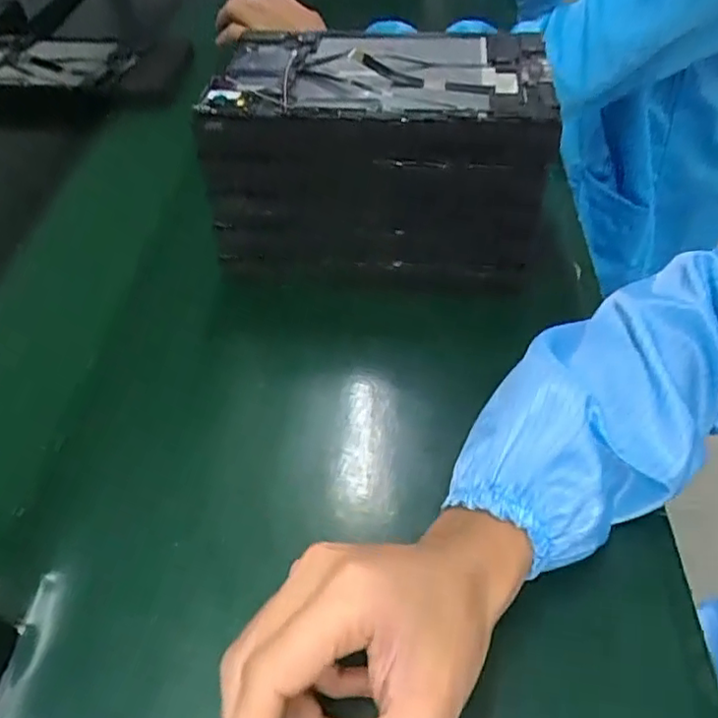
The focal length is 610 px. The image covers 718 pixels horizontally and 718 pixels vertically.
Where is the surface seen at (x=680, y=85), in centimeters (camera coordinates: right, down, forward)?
(33.0, -28.1, 62.8)

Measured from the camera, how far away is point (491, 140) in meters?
0.390

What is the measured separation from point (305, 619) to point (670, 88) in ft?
2.125

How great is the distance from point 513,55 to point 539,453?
0.990 feet

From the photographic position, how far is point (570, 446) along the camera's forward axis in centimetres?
29.2

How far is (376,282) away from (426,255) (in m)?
0.046

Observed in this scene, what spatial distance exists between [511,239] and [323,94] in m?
0.171

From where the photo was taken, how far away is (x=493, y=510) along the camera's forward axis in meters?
0.294

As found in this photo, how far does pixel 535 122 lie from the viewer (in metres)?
0.382

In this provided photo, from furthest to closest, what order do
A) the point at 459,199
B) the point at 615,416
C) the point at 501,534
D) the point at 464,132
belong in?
the point at 459,199
the point at 464,132
the point at 615,416
the point at 501,534

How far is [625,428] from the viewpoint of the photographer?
324 mm

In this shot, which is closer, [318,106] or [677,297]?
[677,297]

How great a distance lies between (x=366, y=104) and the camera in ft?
1.347

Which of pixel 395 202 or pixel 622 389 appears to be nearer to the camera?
pixel 622 389

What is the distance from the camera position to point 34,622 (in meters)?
0.329

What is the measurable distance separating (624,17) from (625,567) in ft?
1.521

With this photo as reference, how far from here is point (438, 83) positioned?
42.7cm

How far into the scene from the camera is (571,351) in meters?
0.353

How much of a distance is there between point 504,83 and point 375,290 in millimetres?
175

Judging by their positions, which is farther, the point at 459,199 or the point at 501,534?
the point at 459,199

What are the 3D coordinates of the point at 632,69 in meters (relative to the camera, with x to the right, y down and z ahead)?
(0.255, -0.270, 0.570)

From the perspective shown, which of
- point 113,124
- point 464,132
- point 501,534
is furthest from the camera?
point 113,124

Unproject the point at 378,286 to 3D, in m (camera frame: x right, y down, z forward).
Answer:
(0.015, -0.058, 0.489)
